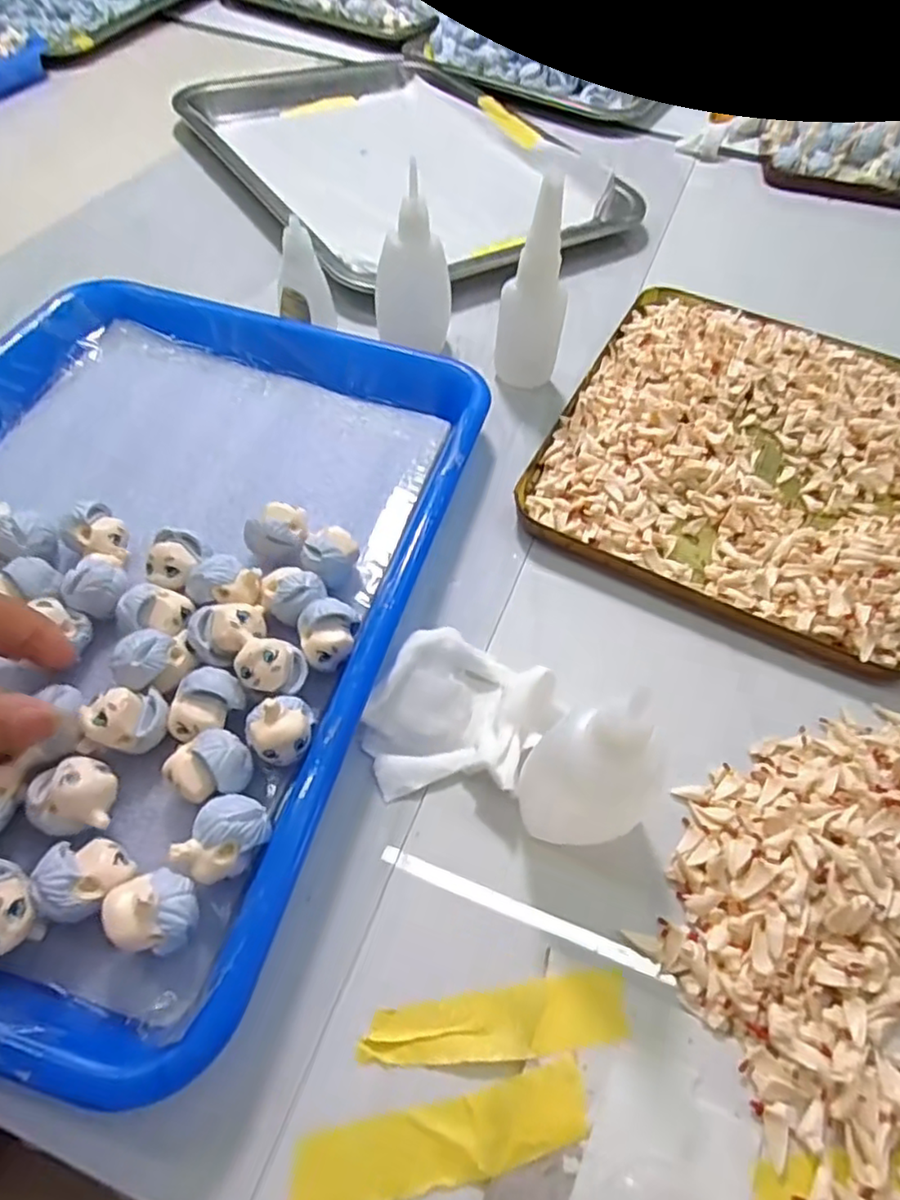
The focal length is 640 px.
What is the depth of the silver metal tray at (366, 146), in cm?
52.2
